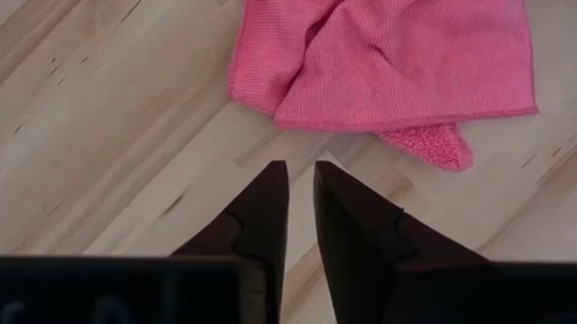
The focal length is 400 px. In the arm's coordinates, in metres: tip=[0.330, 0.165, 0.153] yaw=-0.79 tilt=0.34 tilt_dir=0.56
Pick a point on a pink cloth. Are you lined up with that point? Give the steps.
Pink cloth: at (384, 47)
Spot straight below the gripper: (265, 139)
Offset right in the picture ≈ 0.071 m
Offset up in the picture ≈ 0.059 m
Picture right, in the arm's axes = (cos(yaw), sin(yaw)) = (cos(-0.79), sin(-0.79)) = (0.704, -0.710)
Picture up, in the arm's axes = (-sin(yaw), cos(yaw)) = (0.710, 0.704)
Move = offset right × picture right + offset up × picture up = 0.071 × (0.704, -0.710) + 0.059 × (0.710, 0.704) = (0.092, -0.009) m
Target = tip + move = (0.330, 0.165) + (0.092, -0.009) = (0.422, 0.156) m
Distance to move = √(0.092² + (-0.009)²) = 0.092 m
Lined up (within 0.02 m)? 0.092 ≥ 0.02, so no
